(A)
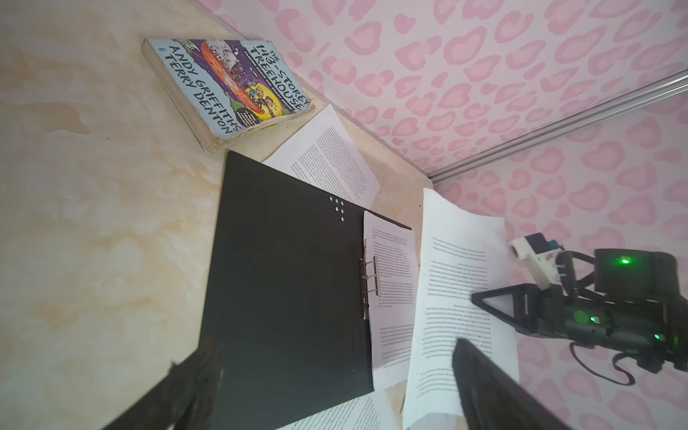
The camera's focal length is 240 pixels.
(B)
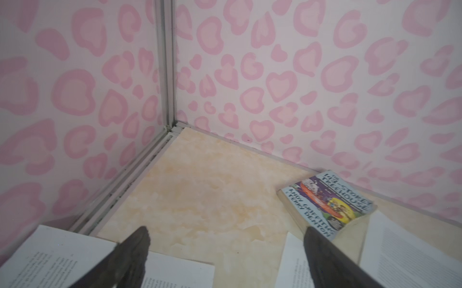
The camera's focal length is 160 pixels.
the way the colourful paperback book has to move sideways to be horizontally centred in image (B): left.
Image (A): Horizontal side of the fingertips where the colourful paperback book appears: left
